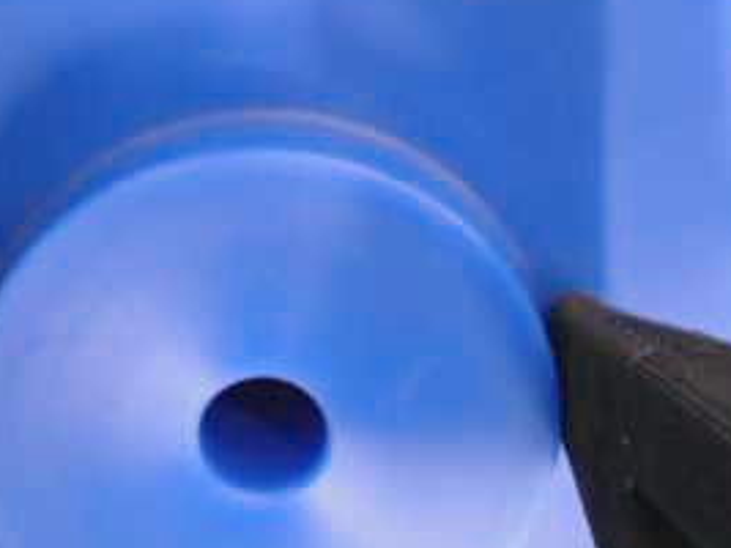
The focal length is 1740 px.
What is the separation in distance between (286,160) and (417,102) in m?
0.015

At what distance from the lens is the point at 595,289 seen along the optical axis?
17.7 centimetres

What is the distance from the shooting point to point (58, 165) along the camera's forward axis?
0.555 ft

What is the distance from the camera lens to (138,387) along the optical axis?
169 millimetres

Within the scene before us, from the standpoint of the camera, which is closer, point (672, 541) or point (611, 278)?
point (672, 541)

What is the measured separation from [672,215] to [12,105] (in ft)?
0.217

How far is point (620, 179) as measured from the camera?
0.569ft

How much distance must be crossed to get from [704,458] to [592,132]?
2.29 inches

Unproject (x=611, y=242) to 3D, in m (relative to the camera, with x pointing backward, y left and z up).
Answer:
(-0.176, -0.025, 0.003)

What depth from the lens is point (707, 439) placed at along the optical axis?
119 mm

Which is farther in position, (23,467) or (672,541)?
(23,467)

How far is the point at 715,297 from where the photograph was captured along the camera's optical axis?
0.178 metres

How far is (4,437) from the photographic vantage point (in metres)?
0.170

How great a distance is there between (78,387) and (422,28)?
0.048m

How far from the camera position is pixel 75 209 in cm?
16.3

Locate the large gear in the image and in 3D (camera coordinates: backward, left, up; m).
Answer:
(280, 23), at (-0.166, 0.008, 0.024)

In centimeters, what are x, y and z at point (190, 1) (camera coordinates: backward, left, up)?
(-16.5, 1.7, 2.6)
